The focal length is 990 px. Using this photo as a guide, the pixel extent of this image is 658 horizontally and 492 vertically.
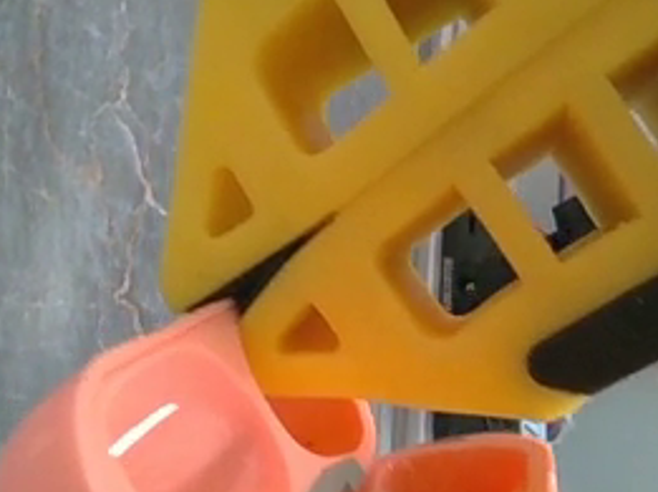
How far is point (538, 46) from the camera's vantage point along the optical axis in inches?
2.85

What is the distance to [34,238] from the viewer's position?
344mm

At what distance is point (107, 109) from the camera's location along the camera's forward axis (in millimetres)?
395

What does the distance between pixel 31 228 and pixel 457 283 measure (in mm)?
281

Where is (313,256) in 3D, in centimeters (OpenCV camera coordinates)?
(-0.1, 0.1, 8.6)

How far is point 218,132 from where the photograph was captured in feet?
0.29

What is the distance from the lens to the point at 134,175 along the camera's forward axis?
39.2 cm

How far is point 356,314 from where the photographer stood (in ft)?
0.28

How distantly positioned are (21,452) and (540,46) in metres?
0.04

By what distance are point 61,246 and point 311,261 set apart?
0.915 feet

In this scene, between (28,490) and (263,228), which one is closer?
(28,490)

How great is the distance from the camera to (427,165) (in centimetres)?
8.0

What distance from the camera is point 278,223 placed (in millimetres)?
87

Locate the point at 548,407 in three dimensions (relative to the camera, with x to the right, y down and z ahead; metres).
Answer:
(0.018, 0.013, 0.079)

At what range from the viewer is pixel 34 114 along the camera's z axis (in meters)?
0.36

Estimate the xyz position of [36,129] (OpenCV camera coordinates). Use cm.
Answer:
(-9.8, -3.9, 36.3)

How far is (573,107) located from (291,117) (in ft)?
0.08

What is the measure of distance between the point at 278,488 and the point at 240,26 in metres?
0.04
